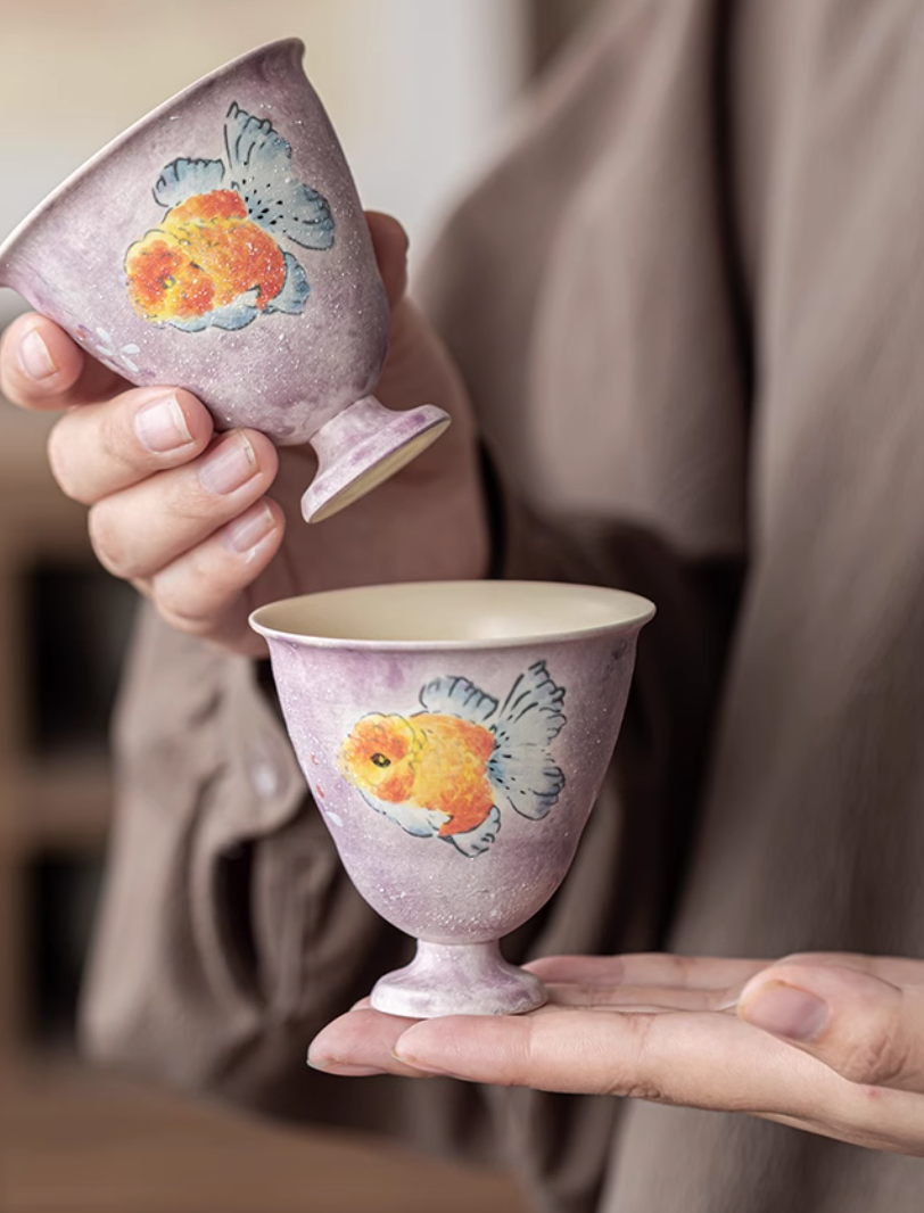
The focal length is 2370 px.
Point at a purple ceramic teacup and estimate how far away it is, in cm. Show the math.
Position in the image: (455, 759)
Edge pixels: (455, 585), (459, 1011)
Size in pixels = sqrt((459 - 455)^2 + (1011 - 585)^2) = 426 px
Real size ≈ 7.7 cm
Depth = focal length * real size / size in pixels = 2370 * 7.7 / 426 = 42.8 cm
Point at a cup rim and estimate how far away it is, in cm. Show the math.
Position in the image: (615, 627)
Edge pixels: (247, 620), (654, 612)
Size in pixels = sqrt((654 - 247)^2 + (620 - 612)^2) = 407 px
Real size ≈ 7.2 cm
Depth = focal length * real size / size in pixels = 2370 * 7.2 / 407 = 41.9 cm
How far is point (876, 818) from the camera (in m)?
0.502
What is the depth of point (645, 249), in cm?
61.9
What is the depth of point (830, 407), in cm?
53.1
